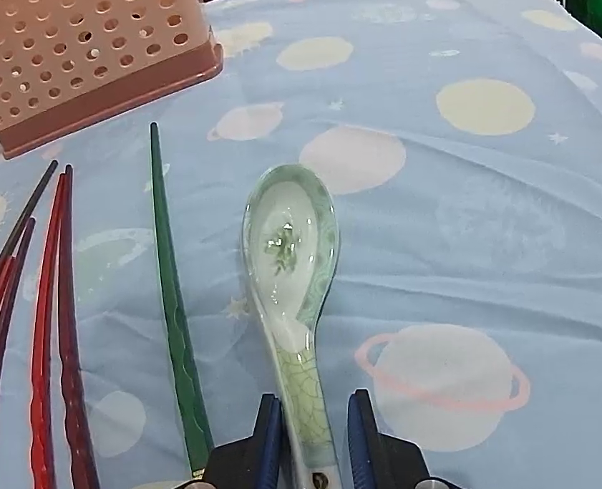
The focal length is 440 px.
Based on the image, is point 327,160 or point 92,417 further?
point 327,160

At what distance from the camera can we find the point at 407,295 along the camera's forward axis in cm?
14.4

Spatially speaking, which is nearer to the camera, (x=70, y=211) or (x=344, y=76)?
(x=70, y=211)

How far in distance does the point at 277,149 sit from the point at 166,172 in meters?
0.058

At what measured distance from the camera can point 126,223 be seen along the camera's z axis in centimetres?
19.7

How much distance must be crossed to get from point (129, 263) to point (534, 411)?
162mm

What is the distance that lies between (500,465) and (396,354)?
0.047 meters

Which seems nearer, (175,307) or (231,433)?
(231,433)

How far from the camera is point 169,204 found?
199 millimetres

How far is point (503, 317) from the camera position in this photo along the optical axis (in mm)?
131

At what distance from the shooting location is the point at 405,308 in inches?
5.52

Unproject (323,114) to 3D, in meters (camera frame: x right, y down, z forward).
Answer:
(0.011, -0.067, 0.223)

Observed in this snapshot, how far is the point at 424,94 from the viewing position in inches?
8.78

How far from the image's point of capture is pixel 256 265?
14.6 centimetres

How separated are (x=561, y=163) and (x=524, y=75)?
0.085 m

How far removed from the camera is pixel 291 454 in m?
0.109

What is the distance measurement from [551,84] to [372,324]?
0.624ft

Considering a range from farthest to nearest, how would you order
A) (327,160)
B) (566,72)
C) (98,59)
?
(98,59) > (566,72) > (327,160)

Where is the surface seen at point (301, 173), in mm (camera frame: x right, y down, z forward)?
(0, -26, 160)

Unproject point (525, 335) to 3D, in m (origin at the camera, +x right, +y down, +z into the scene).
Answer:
(0.071, 0.027, 0.126)

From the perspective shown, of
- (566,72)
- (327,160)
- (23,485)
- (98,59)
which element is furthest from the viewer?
(98,59)

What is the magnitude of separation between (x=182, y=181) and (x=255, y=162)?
0.036 metres

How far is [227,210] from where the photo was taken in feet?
0.615
